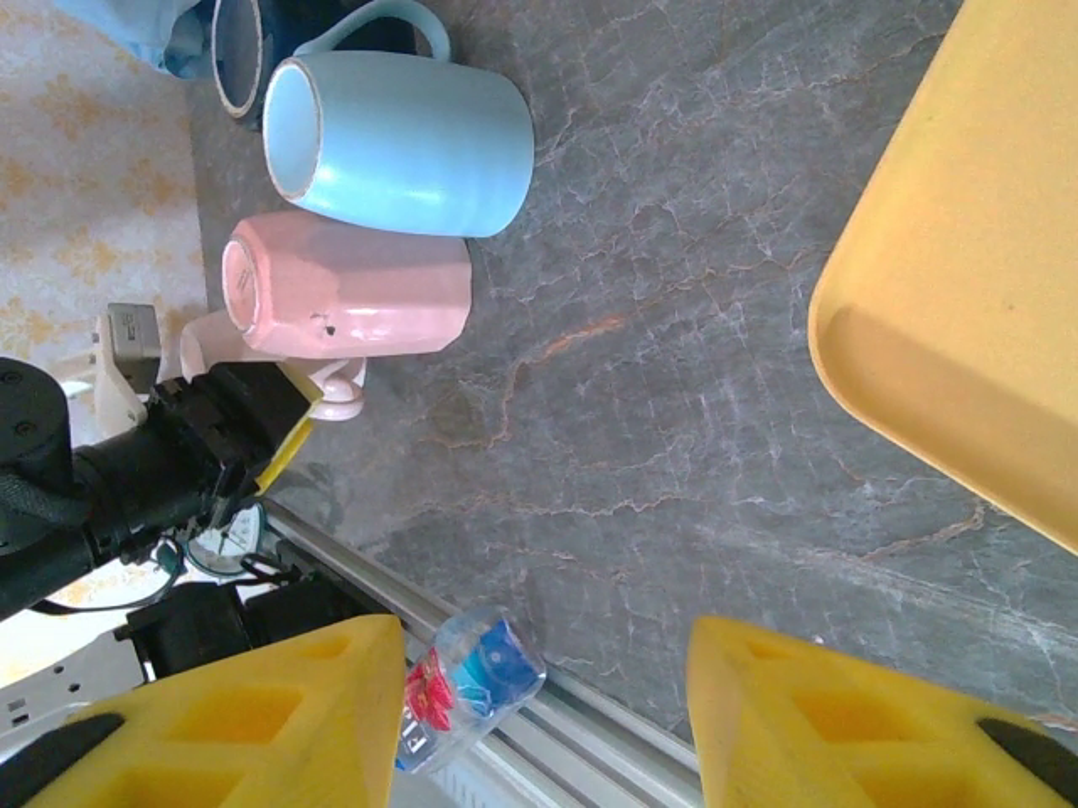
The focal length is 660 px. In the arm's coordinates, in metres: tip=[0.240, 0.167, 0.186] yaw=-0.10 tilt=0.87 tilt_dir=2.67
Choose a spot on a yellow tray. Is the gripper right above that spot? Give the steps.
Yellow tray: pixel (945, 312)
Spot straight below the gripper: (936, 452)
Offset right in the picture: about -0.003 m
Offset up in the picture: about 0.043 m
Picture right, in the arm's axes = (cos(yaw), sin(yaw)) = (cos(-0.10), sin(-0.10)) = (0.995, -0.100)
Picture up, in the arm's axes = (-sin(yaw), cos(yaw)) = (0.100, 0.995)
Move = offset right * picture right + offset up * picture up = -0.003 * (0.995, -0.100) + 0.043 * (0.100, 0.995) = (0.001, 0.043) m
New position = tip + move = (0.240, 0.167) + (0.001, 0.043) = (0.241, 0.210) m
Distance to move = sqrt(0.001^2 + 0.043^2) = 0.043 m
Lined up (within 0.02 m)? 0.043 >= 0.02, so no
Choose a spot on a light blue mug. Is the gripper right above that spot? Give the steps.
Light blue mug: pixel (388, 142)
Spot straight below the gripper: (936, 452)
Offset right in the picture: about -0.192 m
Offset up in the picture: about 0.109 m
Picture right, in the arm's axes = (cos(yaw), sin(yaw)) = (cos(-0.10), sin(-0.10)) = (0.995, -0.100)
Picture up, in the arm's axes = (-sin(yaw), cos(yaw)) = (0.100, 0.995)
Move = offset right * picture right + offset up * picture up = -0.192 * (0.995, -0.100) + 0.109 * (0.100, 0.995) = (-0.180, 0.128) m
New position = tip + move = (0.240, 0.167) + (-0.180, 0.128) = (0.060, 0.295) m
Distance to move = sqrt((-0.180)^2 + 0.128^2) = 0.221 m
Lined up (within 0.02 m)? 0.221 >= 0.02, so no
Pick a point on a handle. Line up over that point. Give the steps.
Handle: pixel (440, 41)
Spot straight below the gripper: (936, 452)
Offset right in the picture: about -0.242 m
Offset up in the picture: about 0.174 m
Picture right, in the arm's axes = (cos(yaw), sin(yaw)) = (cos(-0.10), sin(-0.10)) = (0.995, -0.100)
Picture up, in the arm's axes = (-sin(yaw), cos(yaw)) = (0.100, 0.995)
Move = offset right * picture right + offset up * picture up = -0.242 * (0.995, -0.100) + 0.174 * (0.100, 0.995) = (-0.223, 0.197) m
New position = tip + move = (0.240, 0.167) + (-0.223, 0.197) = (0.017, 0.364) m
Distance to move = sqrt((-0.223)^2 + 0.197^2) = 0.298 m
Lined up before the move (within 0.02 m)? 0.298 >= 0.02, so no
